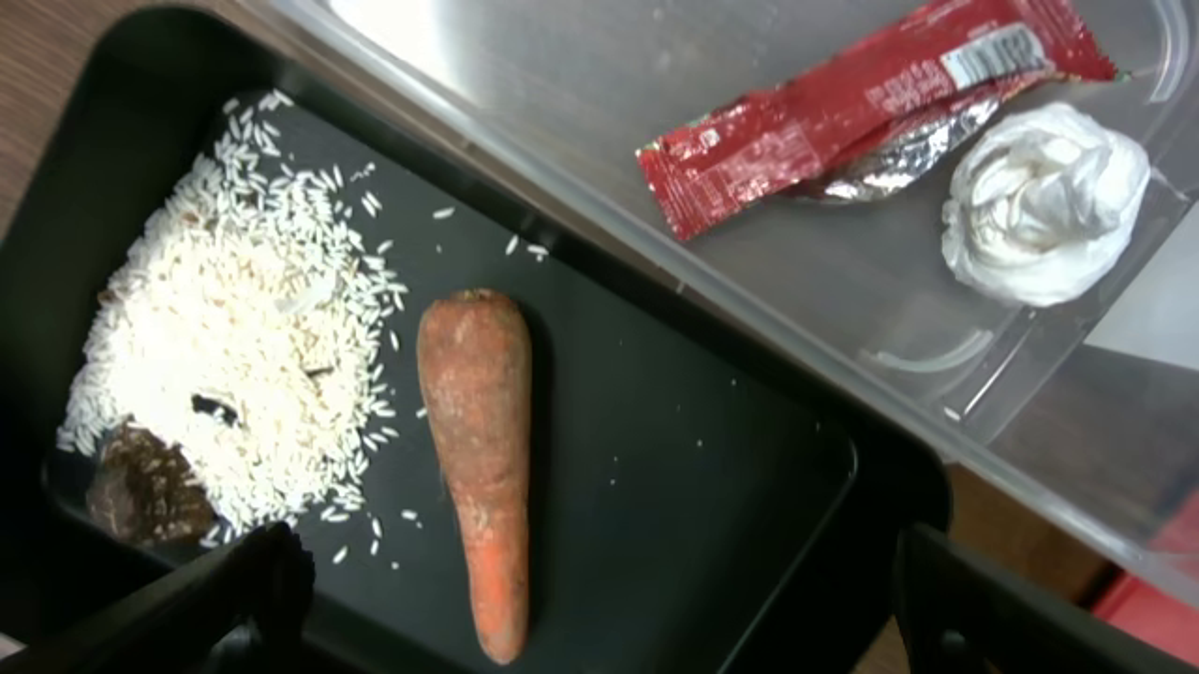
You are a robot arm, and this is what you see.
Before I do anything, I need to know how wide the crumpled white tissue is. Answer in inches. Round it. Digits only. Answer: 2
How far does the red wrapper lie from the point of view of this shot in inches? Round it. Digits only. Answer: 7
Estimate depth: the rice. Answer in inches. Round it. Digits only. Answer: 8
